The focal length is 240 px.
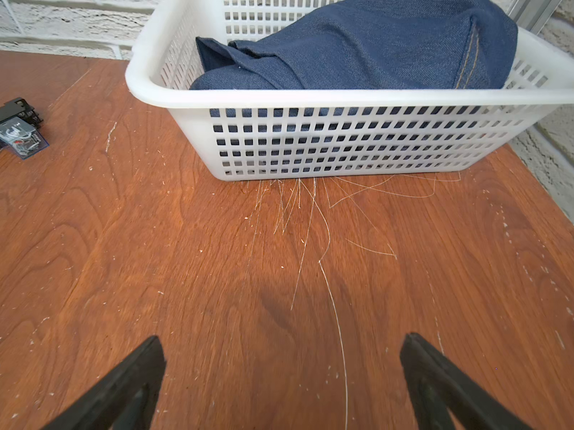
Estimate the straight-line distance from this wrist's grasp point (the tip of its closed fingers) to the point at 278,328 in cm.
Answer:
8.1

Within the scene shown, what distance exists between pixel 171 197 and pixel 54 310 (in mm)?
114

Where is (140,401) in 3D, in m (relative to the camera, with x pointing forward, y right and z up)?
(0.078, -0.047, -0.057)

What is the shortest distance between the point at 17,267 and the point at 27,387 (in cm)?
8.9

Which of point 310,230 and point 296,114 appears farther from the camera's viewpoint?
point 310,230

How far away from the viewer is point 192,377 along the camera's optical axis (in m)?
0.152

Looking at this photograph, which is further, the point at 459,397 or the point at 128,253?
the point at 128,253

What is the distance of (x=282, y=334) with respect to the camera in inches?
6.68

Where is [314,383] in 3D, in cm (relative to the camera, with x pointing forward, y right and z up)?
(15.5, 1.7, -9.9)

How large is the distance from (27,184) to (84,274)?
0.128 m

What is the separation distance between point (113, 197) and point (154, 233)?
62mm

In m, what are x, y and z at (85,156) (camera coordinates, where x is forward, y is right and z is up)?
(0.255, -0.217, 0.059)

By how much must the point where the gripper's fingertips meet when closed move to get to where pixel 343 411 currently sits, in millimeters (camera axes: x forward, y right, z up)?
(53, 37, -62)

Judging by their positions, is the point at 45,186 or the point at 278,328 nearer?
the point at 278,328

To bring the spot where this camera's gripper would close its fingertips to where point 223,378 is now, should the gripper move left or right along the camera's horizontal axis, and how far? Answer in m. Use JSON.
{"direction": "left", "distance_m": 0.037}

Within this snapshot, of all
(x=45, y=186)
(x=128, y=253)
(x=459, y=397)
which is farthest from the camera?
(x=45, y=186)

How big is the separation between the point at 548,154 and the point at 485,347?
0.293m

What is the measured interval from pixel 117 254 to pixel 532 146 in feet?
1.684

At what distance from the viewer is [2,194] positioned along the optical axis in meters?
0.219

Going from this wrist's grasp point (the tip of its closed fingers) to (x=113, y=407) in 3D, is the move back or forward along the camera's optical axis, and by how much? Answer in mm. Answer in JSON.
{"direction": "back", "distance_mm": 32}

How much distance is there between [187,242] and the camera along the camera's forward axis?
20.5cm

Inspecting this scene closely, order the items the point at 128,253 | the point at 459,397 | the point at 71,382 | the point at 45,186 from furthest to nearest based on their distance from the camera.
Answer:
the point at 45,186
the point at 128,253
the point at 71,382
the point at 459,397

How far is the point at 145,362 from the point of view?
78 mm

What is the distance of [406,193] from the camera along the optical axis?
25.4cm

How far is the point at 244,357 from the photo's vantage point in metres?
0.160

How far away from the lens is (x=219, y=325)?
170mm

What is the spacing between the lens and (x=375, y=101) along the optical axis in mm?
161
